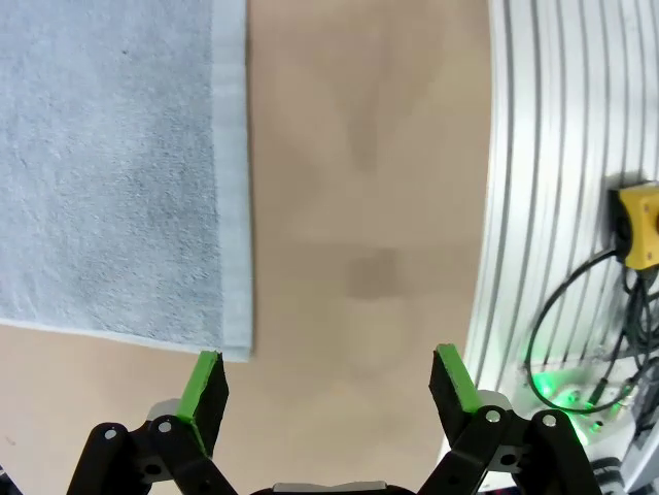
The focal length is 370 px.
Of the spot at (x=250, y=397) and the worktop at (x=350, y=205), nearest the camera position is the worktop at (x=350, y=205).
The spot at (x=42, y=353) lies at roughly 24 centimeters from the camera.
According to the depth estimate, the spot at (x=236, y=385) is 24 centimeters from the camera.
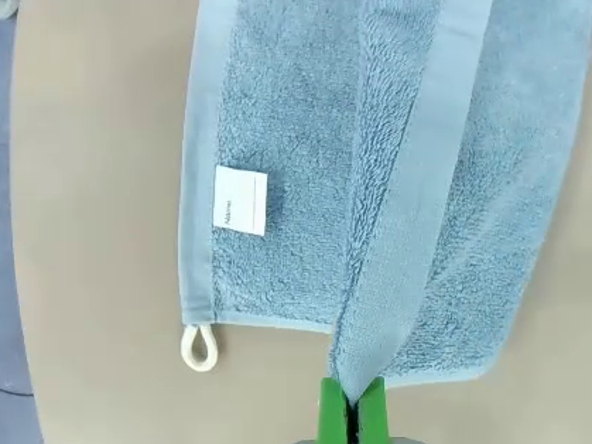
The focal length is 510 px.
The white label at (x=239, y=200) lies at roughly 26 centimeters from the camera.
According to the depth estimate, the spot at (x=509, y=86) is 23 centimeters from the camera.
